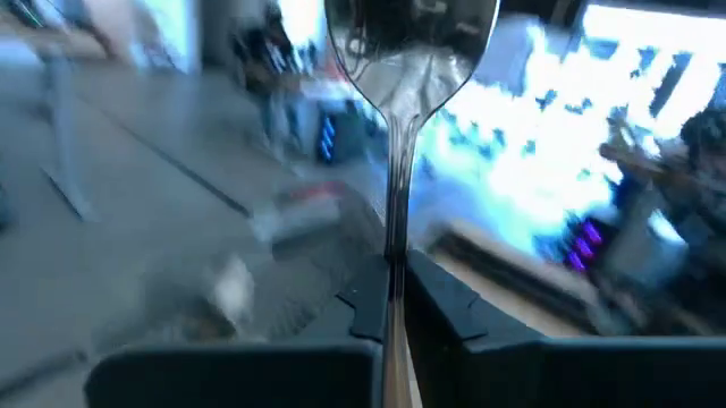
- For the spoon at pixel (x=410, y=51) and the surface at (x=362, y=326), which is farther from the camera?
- The spoon at pixel (x=410, y=51)
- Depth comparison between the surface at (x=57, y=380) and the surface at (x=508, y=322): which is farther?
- The surface at (x=57, y=380)
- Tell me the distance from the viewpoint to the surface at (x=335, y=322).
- 6.4 cm
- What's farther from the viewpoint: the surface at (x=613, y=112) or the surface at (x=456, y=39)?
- The surface at (x=613, y=112)
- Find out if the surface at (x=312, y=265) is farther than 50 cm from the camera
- No
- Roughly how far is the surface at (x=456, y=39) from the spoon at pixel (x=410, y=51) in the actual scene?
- 1.3 cm
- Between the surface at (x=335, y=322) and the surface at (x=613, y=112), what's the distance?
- 324.4 cm
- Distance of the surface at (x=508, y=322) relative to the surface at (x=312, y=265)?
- 33.8 cm
